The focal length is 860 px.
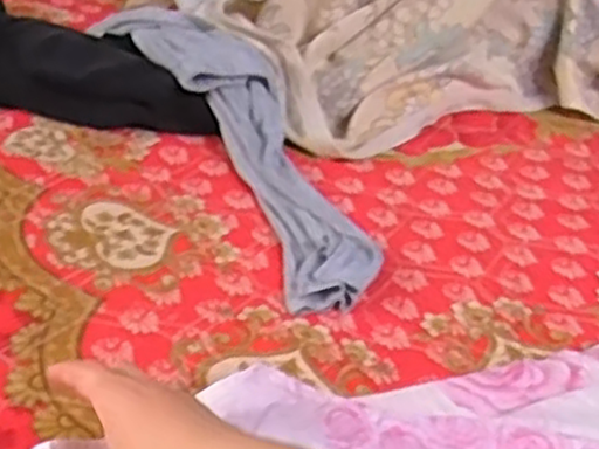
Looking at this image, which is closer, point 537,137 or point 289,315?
point 289,315

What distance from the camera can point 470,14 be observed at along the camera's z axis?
1.24 metres

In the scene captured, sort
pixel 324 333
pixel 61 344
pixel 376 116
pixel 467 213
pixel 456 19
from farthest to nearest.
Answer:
pixel 456 19
pixel 376 116
pixel 467 213
pixel 324 333
pixel 61 344

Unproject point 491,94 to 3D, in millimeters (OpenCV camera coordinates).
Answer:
(266, -182, 1229)

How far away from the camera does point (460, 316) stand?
815mm

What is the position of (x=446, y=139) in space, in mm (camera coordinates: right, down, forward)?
(187, -109, 1127)

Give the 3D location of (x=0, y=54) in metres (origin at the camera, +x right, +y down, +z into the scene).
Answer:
(-0.356, -0.203, 0.999)

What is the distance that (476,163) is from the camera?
1.10 metres

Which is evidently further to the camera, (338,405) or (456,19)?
(456,19)

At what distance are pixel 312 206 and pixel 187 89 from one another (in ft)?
0.70

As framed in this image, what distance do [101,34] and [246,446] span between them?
2.715 feet

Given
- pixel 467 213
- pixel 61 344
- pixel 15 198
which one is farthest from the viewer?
pixel 467 213

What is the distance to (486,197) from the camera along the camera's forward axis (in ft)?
3.37

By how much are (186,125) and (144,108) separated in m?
0.05

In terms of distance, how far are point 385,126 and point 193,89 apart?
26.8cm

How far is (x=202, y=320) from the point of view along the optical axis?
2.389 ft

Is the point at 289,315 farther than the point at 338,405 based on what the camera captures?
Yes

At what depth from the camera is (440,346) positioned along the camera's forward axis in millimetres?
771

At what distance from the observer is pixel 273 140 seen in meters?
0.99

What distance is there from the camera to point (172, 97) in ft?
3.27

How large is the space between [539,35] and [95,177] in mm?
736

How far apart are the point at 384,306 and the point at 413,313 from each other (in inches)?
1.10

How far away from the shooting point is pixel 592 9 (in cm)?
136.0
